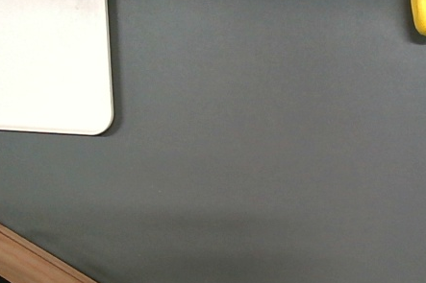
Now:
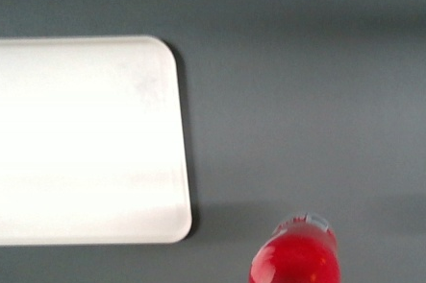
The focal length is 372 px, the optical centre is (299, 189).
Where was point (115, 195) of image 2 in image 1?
[47, 86]
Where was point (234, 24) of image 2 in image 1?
out of view
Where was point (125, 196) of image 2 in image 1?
[56, 87]
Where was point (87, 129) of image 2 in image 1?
[25, 21]
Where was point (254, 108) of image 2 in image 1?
[174, 8]
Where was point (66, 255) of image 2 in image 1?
[1, 144]
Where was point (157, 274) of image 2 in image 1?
[81, 169]
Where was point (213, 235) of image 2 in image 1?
[132, 132]
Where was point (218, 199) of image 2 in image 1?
[139, 96]
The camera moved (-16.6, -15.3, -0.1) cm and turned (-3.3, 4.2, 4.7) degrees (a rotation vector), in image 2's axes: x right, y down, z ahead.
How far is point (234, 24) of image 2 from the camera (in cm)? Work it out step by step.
Same point in image 1: out of view, so can't triangulate
Depth by eye ≈ 43.8 cm
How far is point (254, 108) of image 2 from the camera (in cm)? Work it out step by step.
Same point in image 1: (174, 8)
Lens distortion: small
With the camera's turn undone = (174, 8) rotated by (3.3, -4.2, -4.7) degrees = (122, -12)
Parallax in x = 122 - 254 = -132 px
Pixels from centre = 122 - 299 = -177 px
Depth = (focal length · move right - pixels from centre · move ahead) / parallax = (372 · (-16.6) - (-177) · (-0.1)) / (-132) = (-6175.2 - 17.7) / (-132) = -6192.9 / (-132) = 46.9 cm
